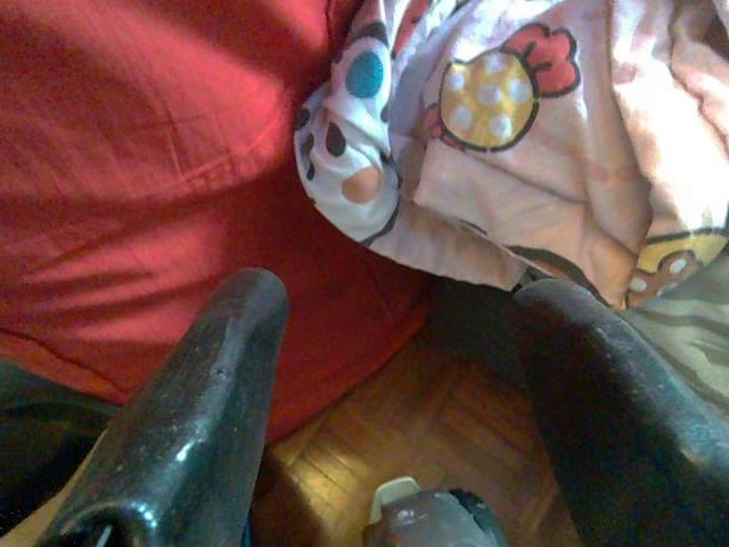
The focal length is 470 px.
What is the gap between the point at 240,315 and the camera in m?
0.077

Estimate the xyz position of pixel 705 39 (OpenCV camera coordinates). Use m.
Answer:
(0.189, -0.131, 0.252)

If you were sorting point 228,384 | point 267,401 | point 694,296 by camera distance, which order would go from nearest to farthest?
point 228,384
point 267,401
point 694,296

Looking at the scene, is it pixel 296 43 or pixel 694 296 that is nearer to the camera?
pixel 296 43

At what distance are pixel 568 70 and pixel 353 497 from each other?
0.527 metres

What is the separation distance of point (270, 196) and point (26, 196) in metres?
0.155

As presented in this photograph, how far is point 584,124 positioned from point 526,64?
5.1cm

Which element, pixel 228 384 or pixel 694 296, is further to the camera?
pixel 694 296

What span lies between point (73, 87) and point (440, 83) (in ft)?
0.672

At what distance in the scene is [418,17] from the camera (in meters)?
0.291

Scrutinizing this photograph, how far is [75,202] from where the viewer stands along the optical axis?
7.84 inches

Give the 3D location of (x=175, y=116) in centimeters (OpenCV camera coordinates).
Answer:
(-8.6, -7.1, 20.5)

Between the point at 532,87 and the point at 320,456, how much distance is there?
50.7 cm

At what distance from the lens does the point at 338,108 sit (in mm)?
279

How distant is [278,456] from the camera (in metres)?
0.600

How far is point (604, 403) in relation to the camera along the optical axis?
0.225ft

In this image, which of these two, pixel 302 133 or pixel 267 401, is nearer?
pixel 267 401

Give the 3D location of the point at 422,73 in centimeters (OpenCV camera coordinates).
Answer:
(3.7, -13.2, 30.0)

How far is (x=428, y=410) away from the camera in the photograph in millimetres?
620

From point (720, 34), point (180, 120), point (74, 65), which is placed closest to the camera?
point (74, 65)

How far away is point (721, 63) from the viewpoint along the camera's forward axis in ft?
0.818

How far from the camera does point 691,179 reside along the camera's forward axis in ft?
0.767

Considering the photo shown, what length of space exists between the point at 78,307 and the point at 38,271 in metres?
0.041
